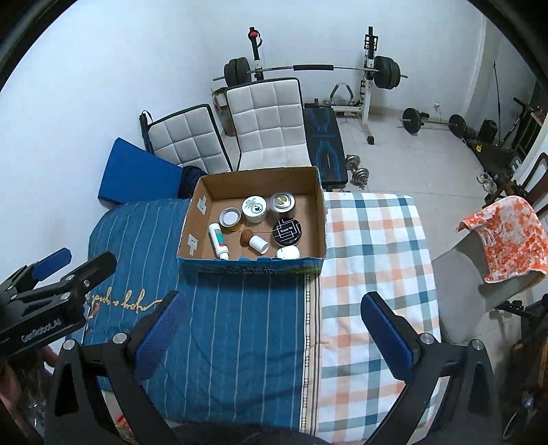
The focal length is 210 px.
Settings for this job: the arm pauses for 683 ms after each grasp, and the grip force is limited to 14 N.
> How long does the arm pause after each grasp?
683 ms
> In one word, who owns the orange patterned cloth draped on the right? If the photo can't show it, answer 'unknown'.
Unknown
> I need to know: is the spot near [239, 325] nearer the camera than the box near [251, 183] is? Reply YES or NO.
YES
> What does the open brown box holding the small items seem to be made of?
It seems to be made of cardboard.
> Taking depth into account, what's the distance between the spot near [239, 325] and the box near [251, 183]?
It comes to 14.7 inches.
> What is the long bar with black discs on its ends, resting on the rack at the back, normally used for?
Lifting weights for exercise
